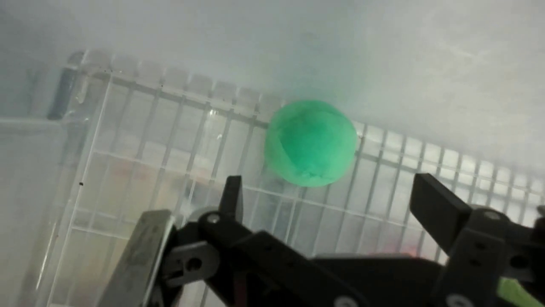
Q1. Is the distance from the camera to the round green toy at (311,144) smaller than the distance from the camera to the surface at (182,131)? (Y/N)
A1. Y

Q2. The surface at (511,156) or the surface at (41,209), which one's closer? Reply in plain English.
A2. Between the surface at (41,209) and the surface at (511,156), the one more in the foreground is the surface at (41,209).

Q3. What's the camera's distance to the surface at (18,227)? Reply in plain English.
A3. Measured from the camera, the surface at (18,227) is 9.2 inches away.

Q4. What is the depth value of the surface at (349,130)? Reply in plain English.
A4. Relative to the camera, the surface at (349,130) sits at a depth of 8.3 inches.

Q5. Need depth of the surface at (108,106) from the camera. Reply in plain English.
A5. Measured from the camera, the surface at (108,106) is 9.7 inches away.

